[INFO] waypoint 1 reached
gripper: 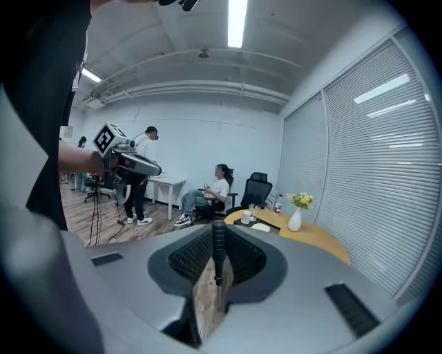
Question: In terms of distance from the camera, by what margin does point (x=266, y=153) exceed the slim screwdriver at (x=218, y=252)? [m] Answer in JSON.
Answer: {"result_m": 2.08}

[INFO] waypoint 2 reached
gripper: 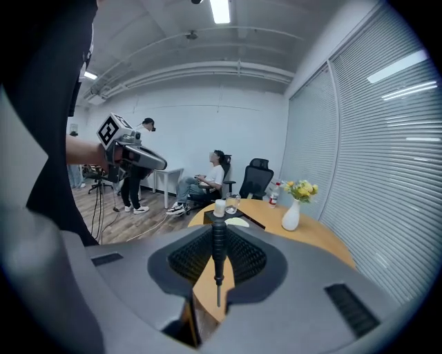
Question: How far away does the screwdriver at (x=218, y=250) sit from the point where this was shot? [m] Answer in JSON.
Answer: {"result_m": 0.10}

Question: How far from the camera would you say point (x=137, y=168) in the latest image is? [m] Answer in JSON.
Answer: {"result_m": 0.24}

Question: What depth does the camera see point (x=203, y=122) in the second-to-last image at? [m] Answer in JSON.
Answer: {"result_m": 2.23}

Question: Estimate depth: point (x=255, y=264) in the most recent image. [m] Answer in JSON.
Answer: {"result_m": 0.06}

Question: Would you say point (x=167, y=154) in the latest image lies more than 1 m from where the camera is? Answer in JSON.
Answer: {"result": true}

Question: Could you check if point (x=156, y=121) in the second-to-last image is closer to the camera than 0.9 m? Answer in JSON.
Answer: {"result": false}

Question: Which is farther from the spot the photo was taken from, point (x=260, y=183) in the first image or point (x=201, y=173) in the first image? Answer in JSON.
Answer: {"result": "point (x=201, y=173) in the first image"}

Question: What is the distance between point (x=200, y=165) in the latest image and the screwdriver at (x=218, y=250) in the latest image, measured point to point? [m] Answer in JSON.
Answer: {"result_m": 2.12}

